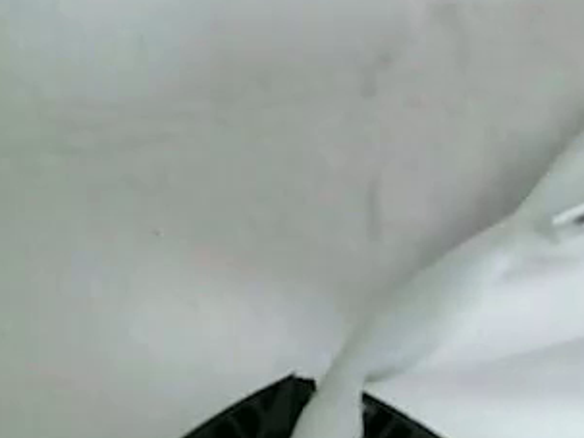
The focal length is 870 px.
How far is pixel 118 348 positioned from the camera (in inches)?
9.38

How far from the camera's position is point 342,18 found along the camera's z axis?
212 millimetres

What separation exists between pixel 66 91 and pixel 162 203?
38 mm

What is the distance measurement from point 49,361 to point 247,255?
6.6cm

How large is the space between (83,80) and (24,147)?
25 millimetres

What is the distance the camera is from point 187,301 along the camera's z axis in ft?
0.759

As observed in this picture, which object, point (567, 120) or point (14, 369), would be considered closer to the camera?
point (567, 120)

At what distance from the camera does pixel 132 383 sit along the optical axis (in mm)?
238

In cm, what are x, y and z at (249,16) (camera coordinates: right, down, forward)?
(-1.0, -4.9, 21.8)

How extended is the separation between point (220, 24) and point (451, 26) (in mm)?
57

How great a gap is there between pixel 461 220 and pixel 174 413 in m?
0.094

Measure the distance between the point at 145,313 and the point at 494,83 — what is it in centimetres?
10.8

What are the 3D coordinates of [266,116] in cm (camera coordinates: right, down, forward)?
(-0.6, -2.5, 22.0)

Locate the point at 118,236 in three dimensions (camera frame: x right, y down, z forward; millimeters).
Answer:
(-46, 5, 235)

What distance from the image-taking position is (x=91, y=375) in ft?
0.792

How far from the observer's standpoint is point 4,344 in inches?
9.75

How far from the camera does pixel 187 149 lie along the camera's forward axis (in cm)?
22.6

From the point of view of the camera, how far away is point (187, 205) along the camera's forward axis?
228 mm

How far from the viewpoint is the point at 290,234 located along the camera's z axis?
0.222m
